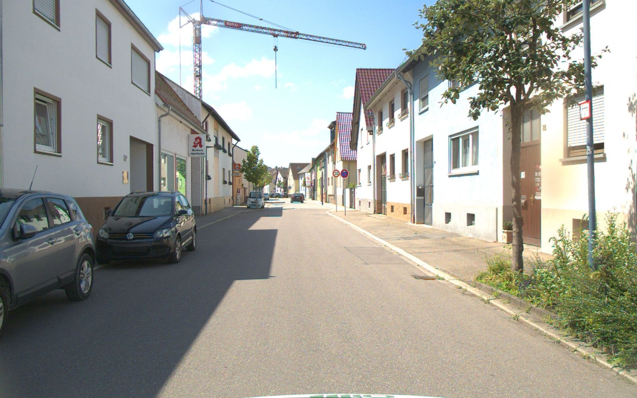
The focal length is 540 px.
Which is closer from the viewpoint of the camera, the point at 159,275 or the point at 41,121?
the point at 159,275

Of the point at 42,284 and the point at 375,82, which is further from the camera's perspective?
the point at 375,82

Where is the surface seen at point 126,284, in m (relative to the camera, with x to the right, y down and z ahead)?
(-3.46, 1.48, 9.41)

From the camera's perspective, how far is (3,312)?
18.7ft

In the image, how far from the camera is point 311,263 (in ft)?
38.8

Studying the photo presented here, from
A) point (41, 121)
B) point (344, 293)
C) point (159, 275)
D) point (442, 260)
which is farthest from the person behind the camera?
point (41, 121)

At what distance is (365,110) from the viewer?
36533 millimetres

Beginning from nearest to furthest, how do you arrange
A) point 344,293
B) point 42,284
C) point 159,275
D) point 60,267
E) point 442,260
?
1. point 42,284
2. point 60,267
3. point 344,293
4. point 159,275
5. point 442,260

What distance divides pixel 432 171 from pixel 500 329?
17139 mm

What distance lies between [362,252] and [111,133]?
9.14 metres

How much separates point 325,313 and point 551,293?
2.89 metres

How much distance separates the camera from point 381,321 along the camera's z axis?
6.51 m

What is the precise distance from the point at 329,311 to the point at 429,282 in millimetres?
3140

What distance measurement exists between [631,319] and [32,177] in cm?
1166

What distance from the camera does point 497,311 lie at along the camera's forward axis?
7.12 meters

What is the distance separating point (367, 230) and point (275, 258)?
32.1ft

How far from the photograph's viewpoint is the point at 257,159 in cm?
4939

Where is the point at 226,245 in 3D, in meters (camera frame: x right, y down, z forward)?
(-2.91, 1.41, 16.06)

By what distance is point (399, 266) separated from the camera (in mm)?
11498

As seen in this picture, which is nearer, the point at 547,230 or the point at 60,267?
the point at 60,267

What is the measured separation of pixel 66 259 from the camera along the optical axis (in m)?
7.32

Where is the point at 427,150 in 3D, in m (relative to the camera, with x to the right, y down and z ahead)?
(4.69, -1.95, 24.18)

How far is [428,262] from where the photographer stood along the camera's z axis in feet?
39.1
